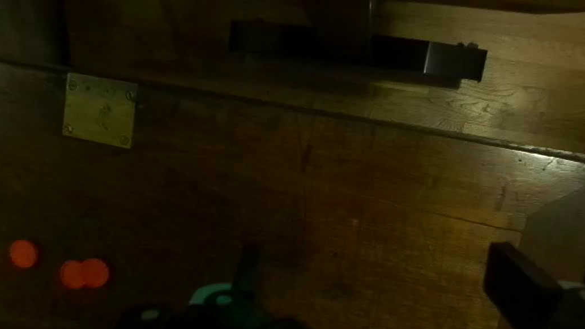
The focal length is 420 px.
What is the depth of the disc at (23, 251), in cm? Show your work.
True size: about 3.2 cm
Opposite edges: (23, 240), (23, 268)
Apparent size = 268 - 240 = 28 px
Distance = focal length * true size / apparent size = 420 * 3.2 / 28 = 48.0 cm
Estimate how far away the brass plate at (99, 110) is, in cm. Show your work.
True size: about 6.6 cm
Opposite edges: (93, 141), (105, 78)
Apparent size = sqrt((105 - 93)^2 + (141 - 78)^2) = 64 px
Distance = focal length * true size / apparent size = 420 * 6.6 / 64 = 43.3 cm
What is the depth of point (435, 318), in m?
0.40
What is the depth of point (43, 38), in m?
0.76
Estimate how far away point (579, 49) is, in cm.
95.6
